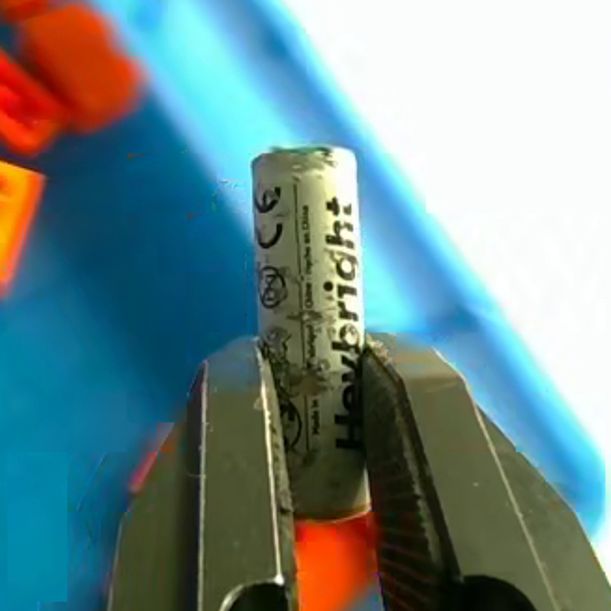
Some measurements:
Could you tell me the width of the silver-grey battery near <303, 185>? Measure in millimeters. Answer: About 13 millimeters.
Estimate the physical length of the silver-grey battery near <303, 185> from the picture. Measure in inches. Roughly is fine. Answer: 2 inches.
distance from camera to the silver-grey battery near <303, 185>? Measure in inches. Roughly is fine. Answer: Somewhere near 4 inches.
